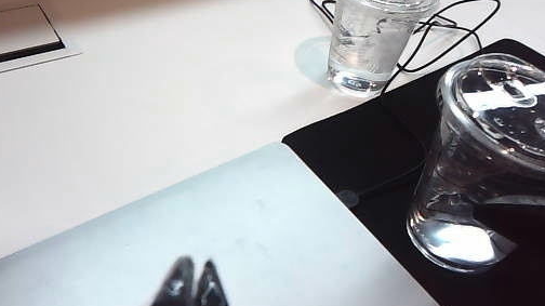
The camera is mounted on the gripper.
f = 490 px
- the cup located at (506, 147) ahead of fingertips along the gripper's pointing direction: 5.7 inches
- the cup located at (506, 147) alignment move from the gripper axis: Right: 5.7 inches; down: 3.0 inches
